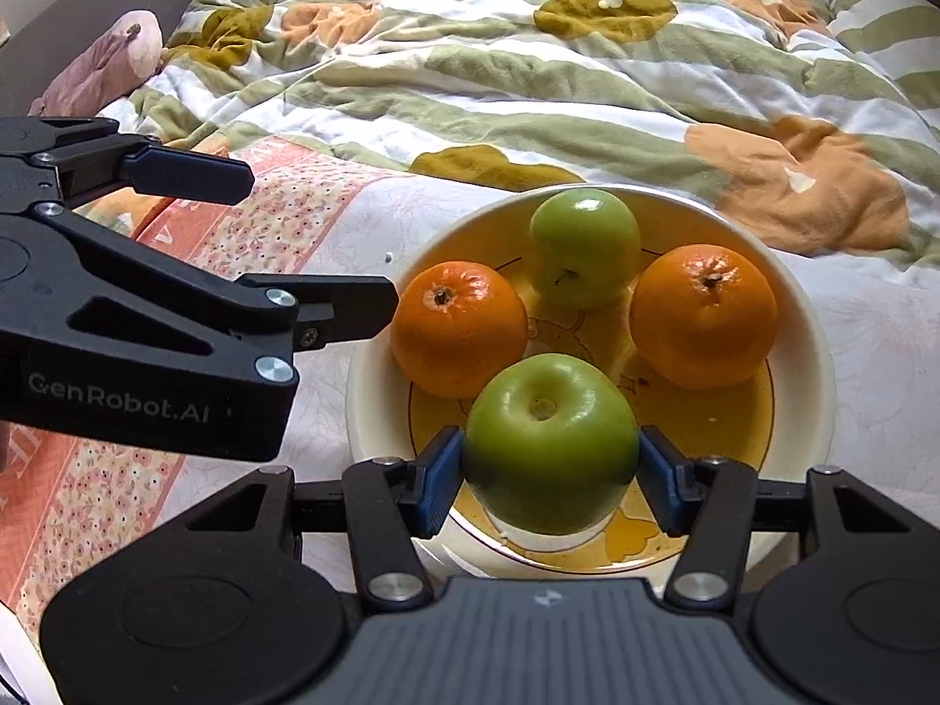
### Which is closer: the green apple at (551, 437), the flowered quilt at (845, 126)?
the green apple

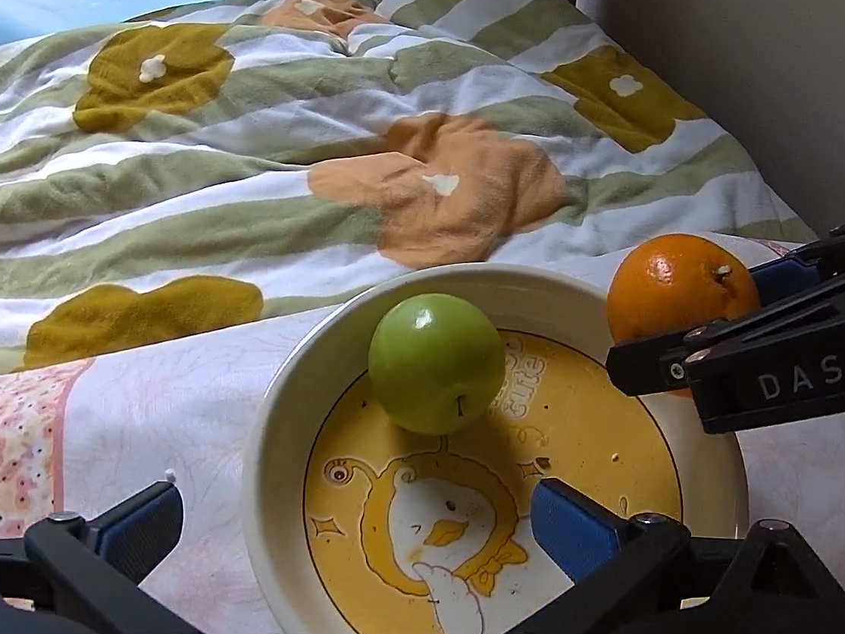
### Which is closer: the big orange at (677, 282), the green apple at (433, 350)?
the big orange

